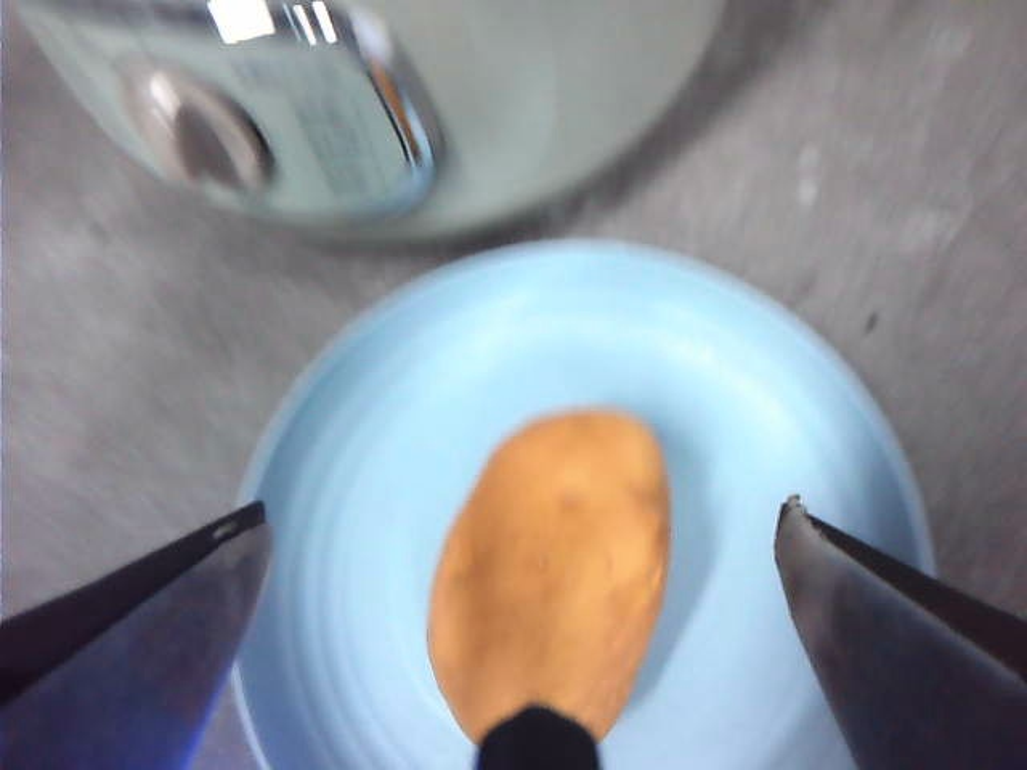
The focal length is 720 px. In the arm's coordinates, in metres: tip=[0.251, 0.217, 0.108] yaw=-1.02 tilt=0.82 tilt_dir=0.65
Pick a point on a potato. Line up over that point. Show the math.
Potato: pixel (554, 568)
Spot straight below the gripper: (540, 566)
Offset right in the image ~ 0.003 m
Offset up in the image ~ -0.001 m
Image right, in the arm's axes = (cos(yaw), sin(yaw)) = (cos(-1.02), sin(-1.02)) = (0.523, -0.852)
Image up, in the arm's axes = (-sin(yaw), cos(yaw)) = (0.852, 0.523)
Move = offset right * image right + offset up * image up = 0.003 * (0.523, -0.852) + (-0.001) * (0.852, 0.523) = (0.001, -0.003) m
Goal = tip + move = (0.251, 0.217) + (0.001, -0.003) = (0.252, 0.214) m
Length of the move = sqrt(0.001**2 + (-0.003)**2) = 0.003 m
Lined up already (within 0.02 m)? 0.003 < 0.02, so yes
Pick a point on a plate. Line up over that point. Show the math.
Plate: pixel (755, 369)
Spot straight below the gripper: (540, 566)
Offset right in the image ~ 0.067 m
Offset up in the image ~ 0.073 m
Image right, in the arm's axes = (cos(yaw), sin(yaw)) = (cos(-1.02), sin(-1.02)) = (0.523, -0.852)
Image up, in the arm's axes = (-sin(yaw), cos(yaw)) = (0.852, 0.523)
Move = offset right * image right + offset up * image up = 0.067 * (0.523, -0.852) + 0.073 * (0.852, 0.523) = (0.097, -0.019) m
Goal = tip + move = (0.251, 0.217) + (0.097, -0.019) = (0.348, 0.198) m
Length of the move = sqrt(0.097**2 + (-0.019)**2) = 0.099 m
Lined up already (within 0.02 m)? 0.099 >= 0.02, so no
